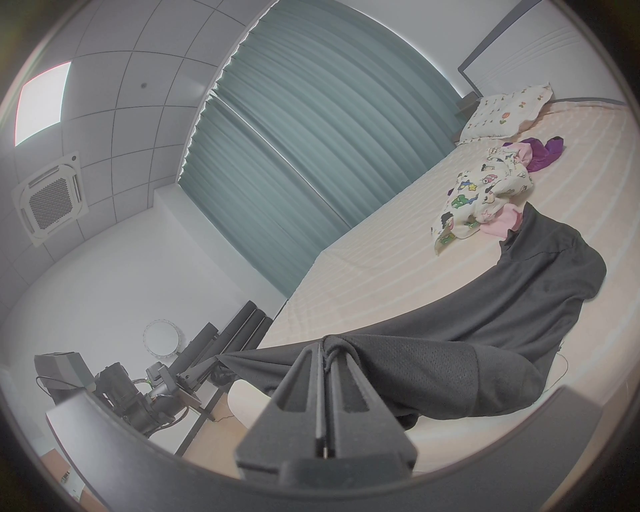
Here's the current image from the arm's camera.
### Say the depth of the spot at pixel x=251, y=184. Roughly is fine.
1.97 m

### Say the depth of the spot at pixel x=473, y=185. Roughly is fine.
0.33 m

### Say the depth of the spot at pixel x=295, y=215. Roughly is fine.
2.01 m

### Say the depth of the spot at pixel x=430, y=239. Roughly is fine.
0.49 m

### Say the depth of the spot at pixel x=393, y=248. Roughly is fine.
0.64 m

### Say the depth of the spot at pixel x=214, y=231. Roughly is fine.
2.48 m

